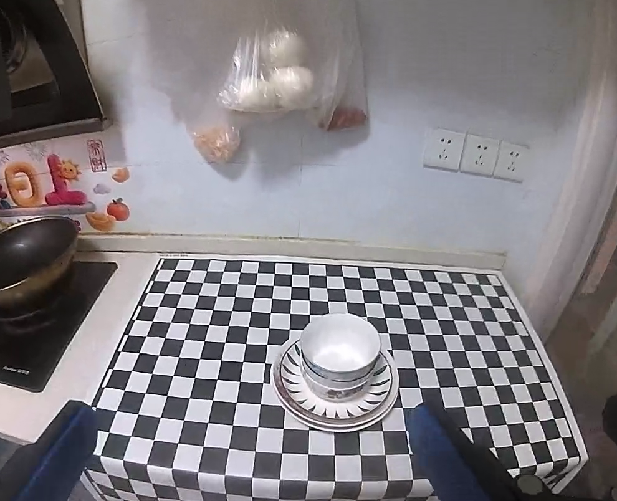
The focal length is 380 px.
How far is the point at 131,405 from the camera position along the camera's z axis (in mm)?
537

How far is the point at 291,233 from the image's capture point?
3.026ft

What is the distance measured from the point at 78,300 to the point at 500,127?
3.389ft

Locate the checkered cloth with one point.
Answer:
[222,341]

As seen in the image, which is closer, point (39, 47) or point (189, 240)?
point (39, 47)

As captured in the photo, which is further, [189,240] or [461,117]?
[189,240]

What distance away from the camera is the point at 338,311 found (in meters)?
0.779

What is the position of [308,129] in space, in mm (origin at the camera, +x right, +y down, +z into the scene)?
(5, -254, 772)

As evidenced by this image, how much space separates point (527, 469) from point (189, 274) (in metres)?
0.808

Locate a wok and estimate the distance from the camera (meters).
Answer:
[18, 263], 0.714 meters

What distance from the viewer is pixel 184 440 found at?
1.635 feet

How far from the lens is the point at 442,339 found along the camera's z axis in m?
0.726

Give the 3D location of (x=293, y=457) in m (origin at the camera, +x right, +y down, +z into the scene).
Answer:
(-0.014, 0.299, 0.496)

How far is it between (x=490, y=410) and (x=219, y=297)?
0.591 metres

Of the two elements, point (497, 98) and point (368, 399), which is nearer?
point (368, 399)

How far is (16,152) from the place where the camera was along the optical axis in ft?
2.474

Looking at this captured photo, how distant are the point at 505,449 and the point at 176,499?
553mm

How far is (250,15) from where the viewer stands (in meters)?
0.578

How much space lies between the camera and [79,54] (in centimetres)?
52.8
